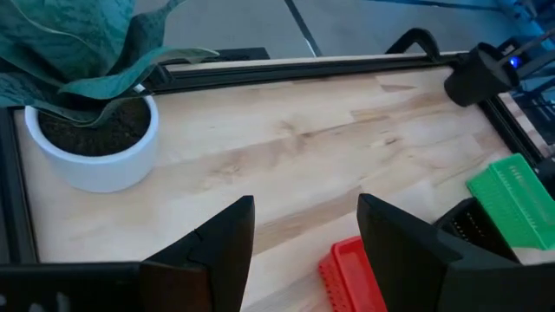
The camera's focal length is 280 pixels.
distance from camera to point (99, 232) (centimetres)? 26.7 cm
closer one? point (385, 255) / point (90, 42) point (385, 255)
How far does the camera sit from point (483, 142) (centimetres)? 62.2 cm
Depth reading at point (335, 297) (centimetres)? 31.9 cm
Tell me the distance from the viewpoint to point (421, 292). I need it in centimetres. 6.5 cm
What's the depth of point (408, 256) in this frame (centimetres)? 7.0 cm
